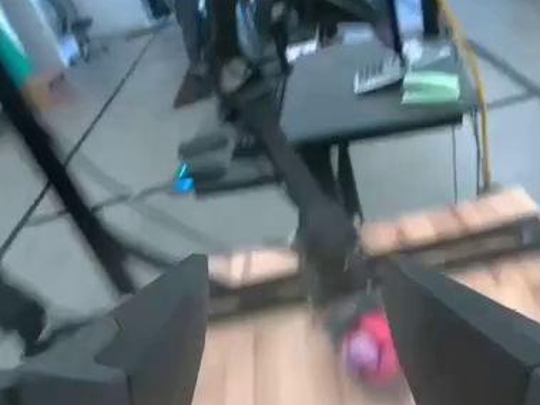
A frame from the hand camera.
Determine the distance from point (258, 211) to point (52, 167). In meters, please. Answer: 1.97 m
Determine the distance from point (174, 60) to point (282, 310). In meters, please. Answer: 5.17 m
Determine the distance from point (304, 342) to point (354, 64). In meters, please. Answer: 0.84 m
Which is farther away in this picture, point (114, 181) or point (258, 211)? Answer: point (114, 181)
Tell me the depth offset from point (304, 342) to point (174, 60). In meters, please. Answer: 4.72 m
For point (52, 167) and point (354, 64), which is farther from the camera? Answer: point (354, 64)
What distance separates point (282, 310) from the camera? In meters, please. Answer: 0.85 m
